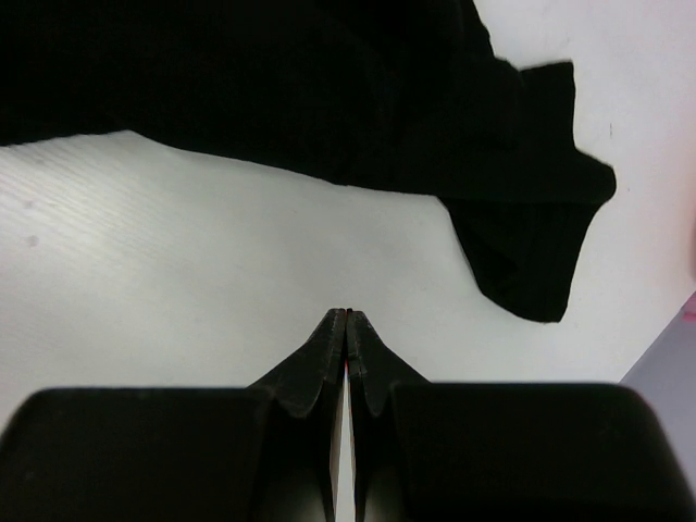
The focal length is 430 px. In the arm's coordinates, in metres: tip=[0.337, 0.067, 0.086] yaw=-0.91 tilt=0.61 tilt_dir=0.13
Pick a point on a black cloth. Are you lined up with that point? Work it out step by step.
Black cloth: pixel (383, 95)
Going straight down, the gripper lands at: (293, 249)
Gap right in the image ≈ 0.029 m
Gap up in the image ≈ 0.074 m
Image right, in the arm's axes = (cos(yaw), sin(yaw)) = (cos(-0.91), sin(-0.91)) = (0.614, -0.790)
Image up, in the arm's axes = (-sin(yaw), cos(yaw)) = (0.790, 0.614)
Move = gap right × image right + gap up × image up = 0.029 × (0.614, -0.790) + 0.074 × (0.790, 0.614) = (0.076, 0.023) m
New position = tip + move = (0.337, 0.067) + (0.076, 0.023) = (0.413, 0.090) m
Distance to move = √(0.076² + 0.023²) = 0.079 m
Lined up (within 0.02 m)? 0.079 ≥ 0.02, so no
